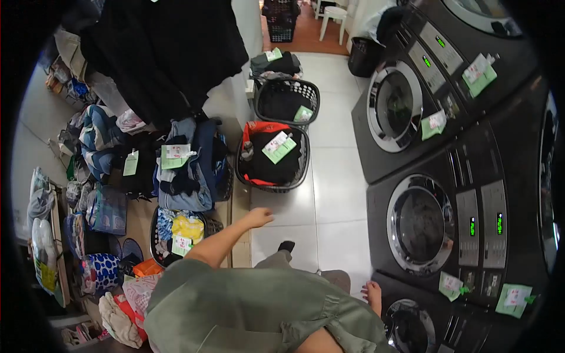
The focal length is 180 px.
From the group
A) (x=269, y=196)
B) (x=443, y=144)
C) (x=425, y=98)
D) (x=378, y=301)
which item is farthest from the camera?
(x=269, y=196)

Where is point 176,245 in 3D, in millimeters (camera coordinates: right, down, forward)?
(-603, 338, 790)

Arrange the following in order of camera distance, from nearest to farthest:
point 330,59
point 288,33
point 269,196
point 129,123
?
point 129,123
point 269,196
point 288,33
point 330,59

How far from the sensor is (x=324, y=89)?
1503 mm

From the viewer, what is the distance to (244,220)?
0.505m

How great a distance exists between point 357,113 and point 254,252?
52.57 inches

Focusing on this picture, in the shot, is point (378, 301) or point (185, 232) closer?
point (378, 301)

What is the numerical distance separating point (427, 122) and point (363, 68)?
4.578ft

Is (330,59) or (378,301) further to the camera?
(330,59)

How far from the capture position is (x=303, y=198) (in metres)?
1.294

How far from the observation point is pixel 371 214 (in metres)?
1.198

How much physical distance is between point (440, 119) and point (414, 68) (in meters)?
0.321

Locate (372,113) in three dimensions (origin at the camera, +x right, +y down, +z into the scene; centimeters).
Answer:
(58.0, -48.6, 111.4)

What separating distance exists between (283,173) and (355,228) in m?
0.798

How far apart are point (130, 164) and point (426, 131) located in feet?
4.856

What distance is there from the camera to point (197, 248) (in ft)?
1.138

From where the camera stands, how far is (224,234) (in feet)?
1.366

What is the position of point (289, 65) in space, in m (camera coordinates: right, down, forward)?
(0.002, -0.789, 1.045)

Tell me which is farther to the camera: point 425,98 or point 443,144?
point 425,98

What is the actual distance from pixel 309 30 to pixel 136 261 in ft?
10.104

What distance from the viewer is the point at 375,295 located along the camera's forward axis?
484mm

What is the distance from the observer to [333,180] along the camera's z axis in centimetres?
136.5

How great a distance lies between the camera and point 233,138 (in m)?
0.935
